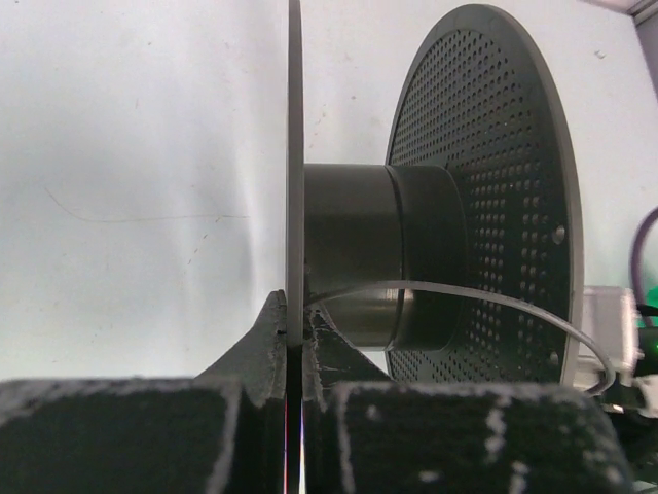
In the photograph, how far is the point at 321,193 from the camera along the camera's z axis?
16.3 centimetres

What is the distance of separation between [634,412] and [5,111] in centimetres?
51.4

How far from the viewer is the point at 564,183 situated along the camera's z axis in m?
0.108

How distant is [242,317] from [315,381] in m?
0.314

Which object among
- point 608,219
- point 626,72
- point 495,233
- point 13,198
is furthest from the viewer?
point 626,72

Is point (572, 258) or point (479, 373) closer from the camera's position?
point (572, 258)

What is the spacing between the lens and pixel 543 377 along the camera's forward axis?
0.379 ft

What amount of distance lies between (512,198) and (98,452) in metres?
0.122

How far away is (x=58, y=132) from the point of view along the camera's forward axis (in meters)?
0.353

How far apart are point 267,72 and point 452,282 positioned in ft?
1.218

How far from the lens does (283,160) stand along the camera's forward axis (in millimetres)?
436

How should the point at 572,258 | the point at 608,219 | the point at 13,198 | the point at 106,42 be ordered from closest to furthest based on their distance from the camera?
the point at 572,258
the point at 13,198
the point at 106,42
the point at 608,219

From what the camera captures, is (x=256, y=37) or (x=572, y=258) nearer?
(x=572, y=258)

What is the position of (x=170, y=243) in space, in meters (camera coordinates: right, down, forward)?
(-0.136, -0.003, 0.369)

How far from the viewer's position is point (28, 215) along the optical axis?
1.079ft

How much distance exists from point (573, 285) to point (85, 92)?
40.4cm

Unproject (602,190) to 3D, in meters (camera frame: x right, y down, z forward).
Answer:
(0.381, -0.078, 0.637)

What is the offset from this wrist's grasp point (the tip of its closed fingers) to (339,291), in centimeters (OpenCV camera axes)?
(1.4, -0.4, 0.3)

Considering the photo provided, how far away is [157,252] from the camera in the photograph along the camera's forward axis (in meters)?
0.363

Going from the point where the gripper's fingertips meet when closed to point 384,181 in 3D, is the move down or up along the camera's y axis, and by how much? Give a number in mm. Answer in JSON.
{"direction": "up", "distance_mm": 44}

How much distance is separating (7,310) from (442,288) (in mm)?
316

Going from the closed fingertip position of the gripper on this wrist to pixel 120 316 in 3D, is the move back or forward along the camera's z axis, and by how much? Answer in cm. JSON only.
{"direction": "forward", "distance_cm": 19.0}

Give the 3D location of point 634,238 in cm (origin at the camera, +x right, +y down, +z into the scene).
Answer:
(42.5, -1.2, 63.8)

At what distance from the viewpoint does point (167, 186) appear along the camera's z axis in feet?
1.249

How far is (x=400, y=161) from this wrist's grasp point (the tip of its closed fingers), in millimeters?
109

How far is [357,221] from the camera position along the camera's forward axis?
160 millimetres

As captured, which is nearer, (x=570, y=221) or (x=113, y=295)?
(x=570, y=221)
